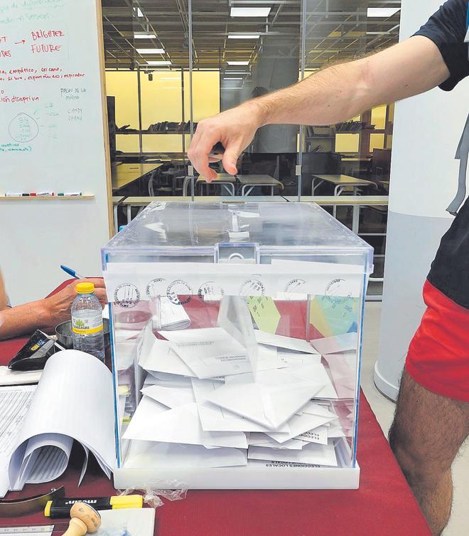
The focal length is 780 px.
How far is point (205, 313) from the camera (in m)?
1.27
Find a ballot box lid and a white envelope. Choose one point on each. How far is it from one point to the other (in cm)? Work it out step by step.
Ballot box lid: at (239, 231), depth ~ 112.6 cm
White envelope: at (177, 427), depth ~ 105.6 cm
Gap in the image plane ~ 27.9 cm
Depth gap = 112.6 - 105.6 = 7.0 cm
Distance = sqrt(gap in the image plane**2 + depth gap**2) = sqrt(27.9**2 + 7.0**2) = 28.8 cm
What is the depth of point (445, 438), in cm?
135.4
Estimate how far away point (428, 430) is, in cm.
136.7
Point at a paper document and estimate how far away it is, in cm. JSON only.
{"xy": [62, 418], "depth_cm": 104.5}
